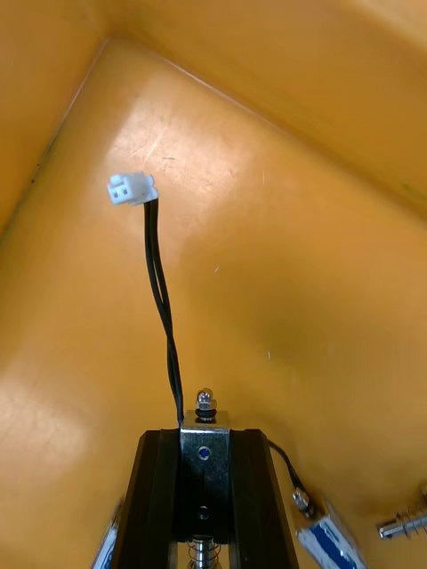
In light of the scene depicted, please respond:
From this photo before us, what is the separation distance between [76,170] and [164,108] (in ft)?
0.139

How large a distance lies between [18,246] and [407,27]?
144mm

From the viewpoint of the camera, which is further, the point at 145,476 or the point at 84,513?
the point at 84,513

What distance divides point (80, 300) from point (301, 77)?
113 millimetres

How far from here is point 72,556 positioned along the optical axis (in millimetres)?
154

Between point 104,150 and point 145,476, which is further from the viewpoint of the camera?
point 104,150

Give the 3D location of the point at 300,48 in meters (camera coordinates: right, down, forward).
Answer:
(0.025, -0.059, 0.090)

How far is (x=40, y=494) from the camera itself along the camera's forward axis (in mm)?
152

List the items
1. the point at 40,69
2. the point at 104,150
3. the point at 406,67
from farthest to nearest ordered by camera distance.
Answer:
the point at 104,150, the point at 40,69, the point at 406,67

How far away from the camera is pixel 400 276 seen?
136 millimetres

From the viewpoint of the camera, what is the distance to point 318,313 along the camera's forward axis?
0.139 metres

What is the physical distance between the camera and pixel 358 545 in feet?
0.478

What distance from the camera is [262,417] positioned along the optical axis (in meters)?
0.144

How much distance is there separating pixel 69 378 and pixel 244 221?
97 millimetres

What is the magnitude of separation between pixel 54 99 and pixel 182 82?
4.9 centimetres

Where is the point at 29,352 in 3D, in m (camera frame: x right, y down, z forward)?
(-0.074, 0.032, 0.147)

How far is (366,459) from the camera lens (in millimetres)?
143

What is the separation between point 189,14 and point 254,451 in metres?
0.126

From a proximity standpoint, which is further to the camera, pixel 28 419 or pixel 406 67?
pixel 28 419

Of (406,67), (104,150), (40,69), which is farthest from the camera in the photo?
(104,150)

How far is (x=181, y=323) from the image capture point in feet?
0.467

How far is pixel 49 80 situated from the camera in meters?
0.122

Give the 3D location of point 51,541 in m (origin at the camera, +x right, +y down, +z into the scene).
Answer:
(-0.069, 0.119, 0.154)
